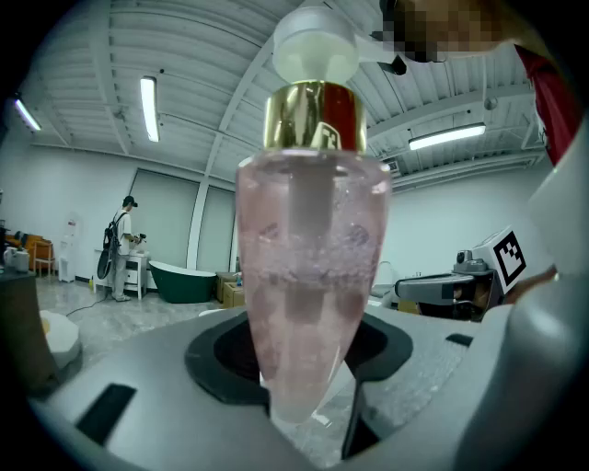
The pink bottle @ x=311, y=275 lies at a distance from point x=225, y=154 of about 131 inches.
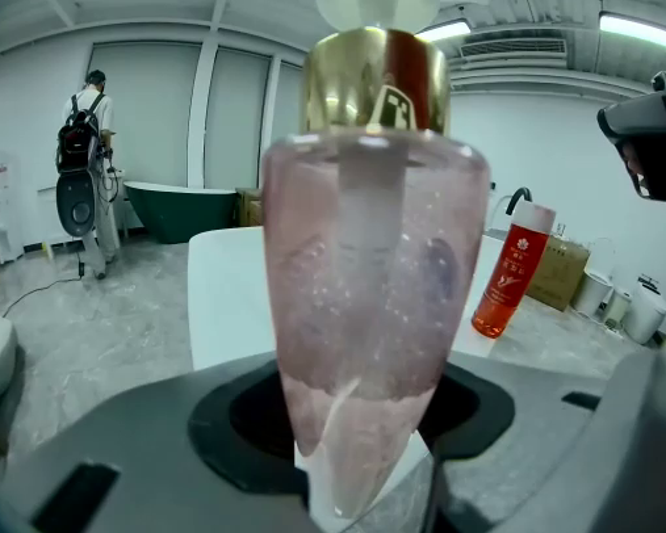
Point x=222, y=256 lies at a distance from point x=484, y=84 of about 153 inches.
